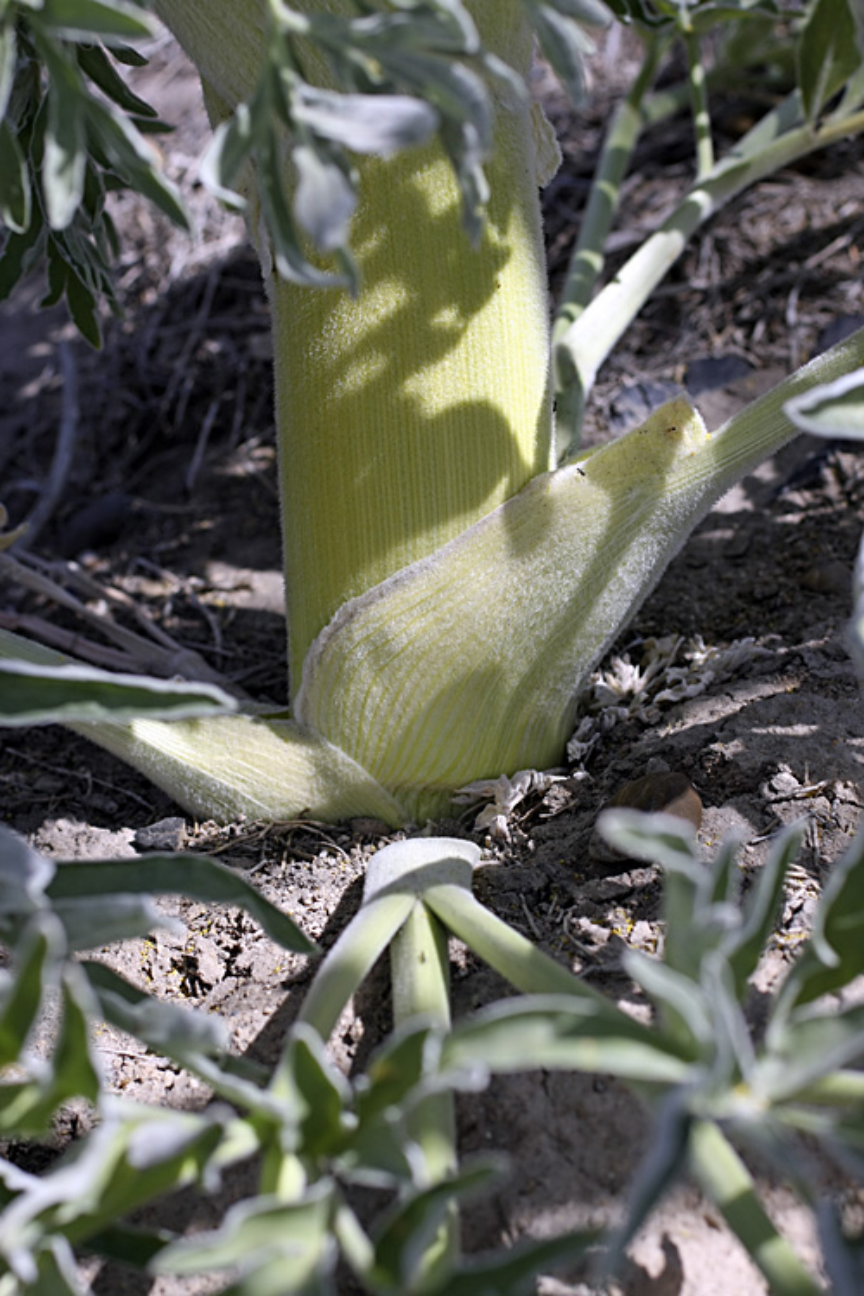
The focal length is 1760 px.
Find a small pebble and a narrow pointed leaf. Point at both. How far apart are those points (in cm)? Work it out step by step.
Small pebble: pixel (650, 802), depth ~ 45.4 cm
Narrow pointed leaf: pixel (560, 1041), depth ~ 31.7 cm
Gap in the image plane ~ 4.5 cm
Depth gap = 45.4 - 31.7 = 13.7 cm
Total distance = sqrt(gap in the image plane**2 + depth gap**2) = sqrt(4.5**2 + 13.7**2) = 14.4 cm
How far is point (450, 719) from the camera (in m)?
0.478
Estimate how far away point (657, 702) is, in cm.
51.0
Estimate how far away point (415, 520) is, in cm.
46.8
